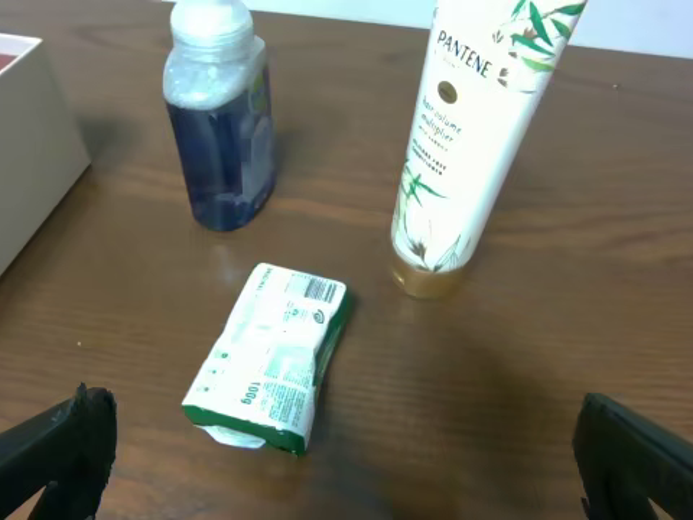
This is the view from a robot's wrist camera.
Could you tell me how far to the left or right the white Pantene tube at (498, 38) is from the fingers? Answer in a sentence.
In the left-right direction, the white Pantene tube at (498, 38) is displaced from the claw by 55 mm right.
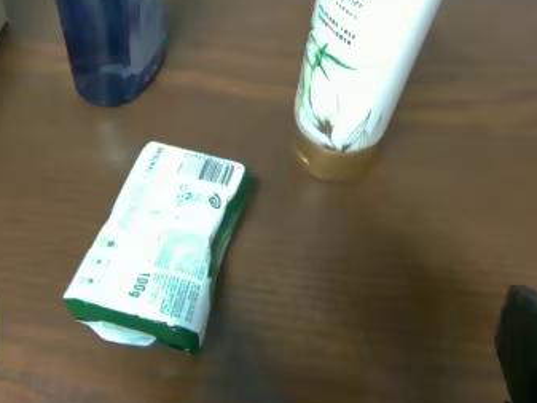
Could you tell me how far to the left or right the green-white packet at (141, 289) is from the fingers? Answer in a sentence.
In the left-right direction, the green-white packet at (141, 289) is displaced from the claw by 38 mm left.
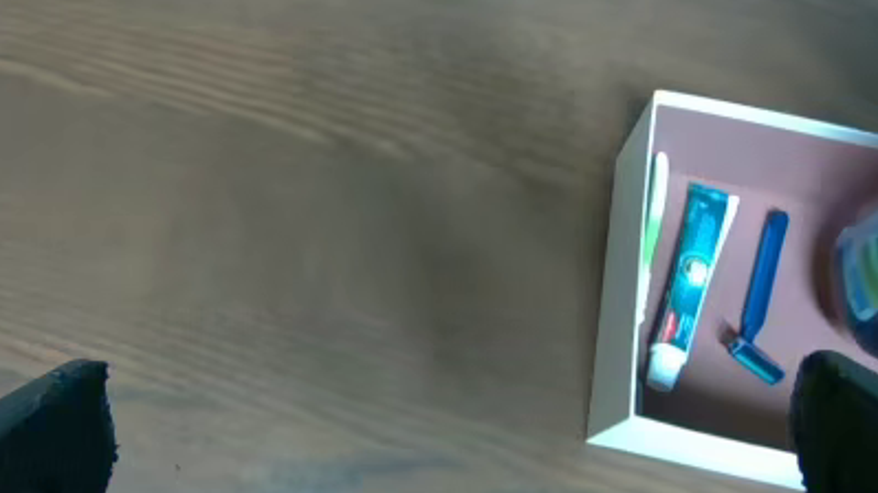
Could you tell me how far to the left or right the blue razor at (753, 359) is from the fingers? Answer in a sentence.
In the left-right direction, the blue razor at (753, 359) is displaced from the claw by 191 mm right.
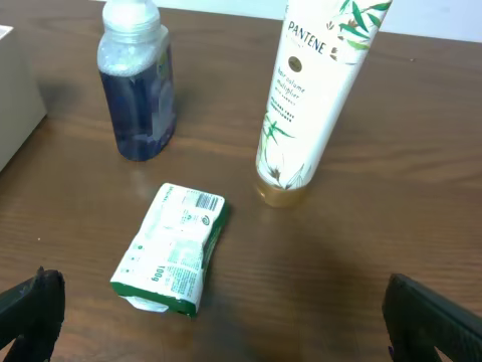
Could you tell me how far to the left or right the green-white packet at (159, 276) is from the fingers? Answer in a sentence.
In the left-right direction, the green-white packet at (159, 276) is displaced from the claw by 38 mm left.
